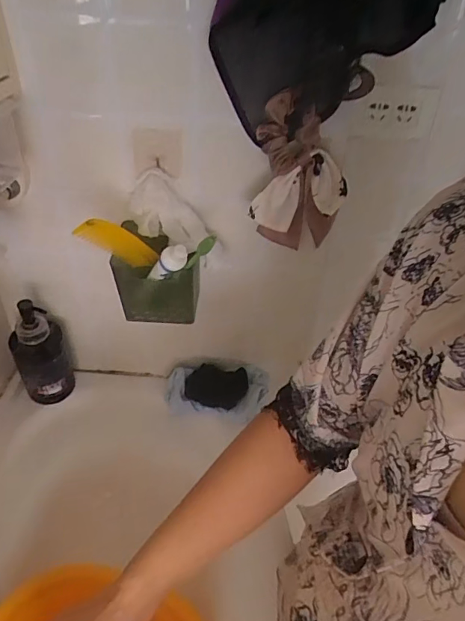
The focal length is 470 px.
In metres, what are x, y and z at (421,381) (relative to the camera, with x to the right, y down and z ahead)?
(0.114, 0.043, 0.282)

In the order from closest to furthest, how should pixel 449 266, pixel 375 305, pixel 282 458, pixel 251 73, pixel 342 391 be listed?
pixel 449 266 < pixel 375 305 < pixel 342 391 < pixel 282 458 < pixel 251 73

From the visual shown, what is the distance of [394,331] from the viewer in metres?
0.316

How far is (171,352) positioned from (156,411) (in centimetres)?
10.8

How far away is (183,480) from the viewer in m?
0.748

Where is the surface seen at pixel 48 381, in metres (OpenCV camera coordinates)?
(-0.289, 0.111, 0.734)

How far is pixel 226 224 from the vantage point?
0.629 m

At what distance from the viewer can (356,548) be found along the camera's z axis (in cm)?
37.5

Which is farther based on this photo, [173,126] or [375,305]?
[173,126]

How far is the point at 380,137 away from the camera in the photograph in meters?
0.667

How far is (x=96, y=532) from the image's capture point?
2.218 feet

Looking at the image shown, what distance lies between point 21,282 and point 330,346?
20.56 inches

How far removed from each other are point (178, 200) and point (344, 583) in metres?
0.458

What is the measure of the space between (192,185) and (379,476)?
0.441 meters

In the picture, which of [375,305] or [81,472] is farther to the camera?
[81,472]

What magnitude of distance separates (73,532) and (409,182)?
2.350ft

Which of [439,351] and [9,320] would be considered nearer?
[439,351]

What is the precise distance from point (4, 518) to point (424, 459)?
0.619 meters

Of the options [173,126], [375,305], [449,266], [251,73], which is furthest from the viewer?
[173,126]

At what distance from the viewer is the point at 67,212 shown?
0.633 meters

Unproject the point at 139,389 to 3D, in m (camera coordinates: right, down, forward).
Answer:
(-0.164, 0.139, 0.825)

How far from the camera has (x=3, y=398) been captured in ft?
2.503

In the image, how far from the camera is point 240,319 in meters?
0.741
